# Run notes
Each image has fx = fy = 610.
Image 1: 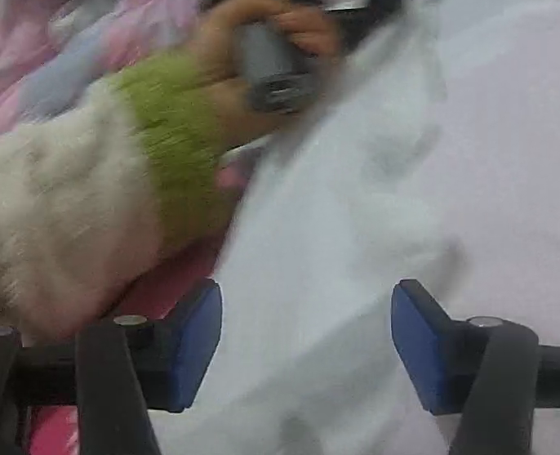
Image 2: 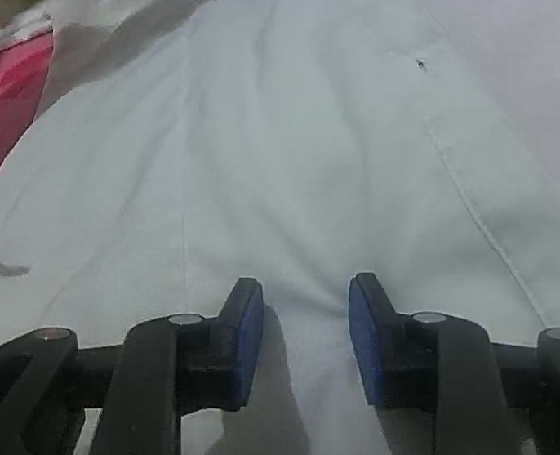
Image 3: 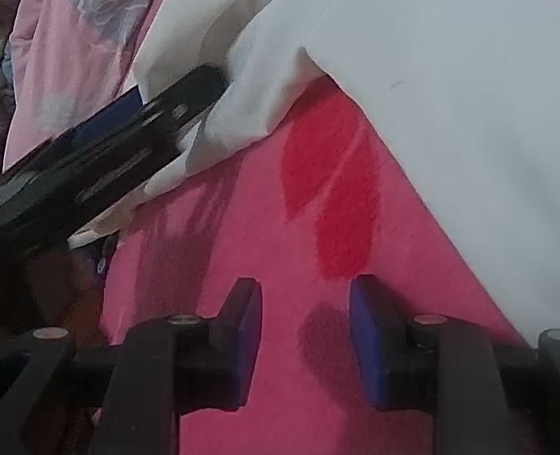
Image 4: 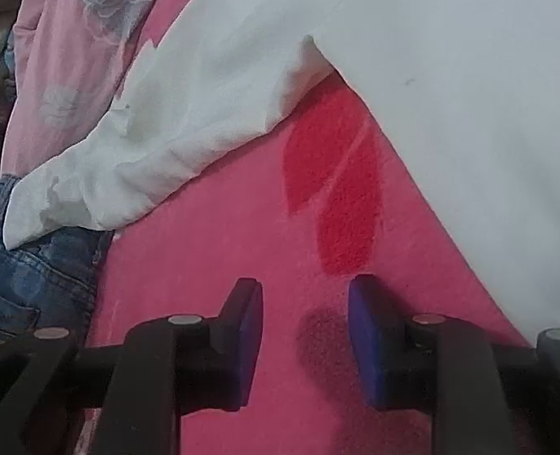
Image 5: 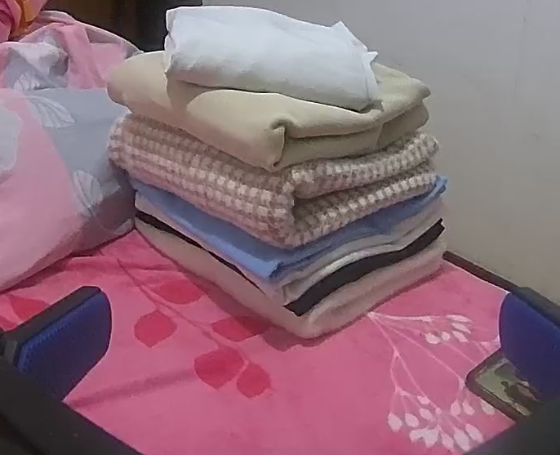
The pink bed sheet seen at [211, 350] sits 21.6in from the camera.
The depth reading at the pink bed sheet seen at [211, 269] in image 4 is 10.4in.
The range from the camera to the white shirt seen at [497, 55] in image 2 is 7.9in.
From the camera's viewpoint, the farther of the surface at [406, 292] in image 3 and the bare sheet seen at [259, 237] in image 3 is the bare sheet seen at [259, 237] in image 3.
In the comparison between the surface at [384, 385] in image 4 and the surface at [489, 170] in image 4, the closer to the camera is the surface at [384, 385] in image 4.
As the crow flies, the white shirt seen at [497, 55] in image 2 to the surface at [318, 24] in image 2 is 3.6in.
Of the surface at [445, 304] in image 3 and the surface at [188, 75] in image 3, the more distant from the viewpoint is the surface at [188, 75] in image 3.
